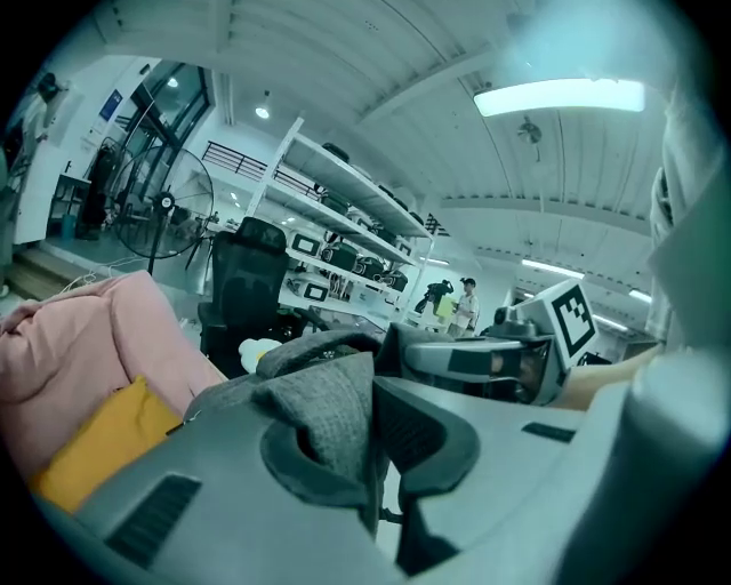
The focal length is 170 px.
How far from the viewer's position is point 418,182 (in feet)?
7.66

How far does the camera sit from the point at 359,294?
7.839ft

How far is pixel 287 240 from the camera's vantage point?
1417mm

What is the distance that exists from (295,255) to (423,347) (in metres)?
1.32

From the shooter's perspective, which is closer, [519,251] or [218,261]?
[218,261]

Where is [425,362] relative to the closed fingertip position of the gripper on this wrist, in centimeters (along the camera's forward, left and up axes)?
(3.6, -4.6, -1.1)

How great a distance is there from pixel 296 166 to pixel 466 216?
10.127 ft

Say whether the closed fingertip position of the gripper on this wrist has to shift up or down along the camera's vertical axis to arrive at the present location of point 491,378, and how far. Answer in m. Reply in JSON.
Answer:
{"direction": "down", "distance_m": 0.021}

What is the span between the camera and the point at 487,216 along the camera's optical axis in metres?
2.61

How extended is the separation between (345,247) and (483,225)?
3.00 meters

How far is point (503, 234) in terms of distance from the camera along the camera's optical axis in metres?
2.88

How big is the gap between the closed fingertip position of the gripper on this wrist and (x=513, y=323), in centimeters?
15.5

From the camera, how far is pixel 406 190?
8.578ft

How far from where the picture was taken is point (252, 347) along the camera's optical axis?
77.7 centimetres

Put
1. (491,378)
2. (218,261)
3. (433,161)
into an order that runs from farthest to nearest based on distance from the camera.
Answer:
(433,161) > (218,261) > (491,378)

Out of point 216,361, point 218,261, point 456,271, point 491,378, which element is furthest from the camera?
point 456,271

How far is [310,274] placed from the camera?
157.5 centimetres

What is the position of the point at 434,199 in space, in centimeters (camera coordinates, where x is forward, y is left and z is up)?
(265.8, -119.0, 161.1)

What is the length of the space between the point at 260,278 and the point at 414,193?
106.12 inches

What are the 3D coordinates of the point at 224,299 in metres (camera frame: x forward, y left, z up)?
(0.820, 0.802, -0.043)

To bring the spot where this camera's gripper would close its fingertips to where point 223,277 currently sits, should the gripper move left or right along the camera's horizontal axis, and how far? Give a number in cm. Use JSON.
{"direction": "left", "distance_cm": 79.9}

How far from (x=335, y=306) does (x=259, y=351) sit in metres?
0.99

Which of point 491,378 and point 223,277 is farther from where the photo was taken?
point 223,277

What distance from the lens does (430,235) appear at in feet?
6.84

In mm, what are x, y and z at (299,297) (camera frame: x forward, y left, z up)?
(1539, 611, -49)

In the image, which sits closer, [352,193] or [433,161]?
[352,193]

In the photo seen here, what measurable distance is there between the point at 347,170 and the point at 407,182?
151.2cm
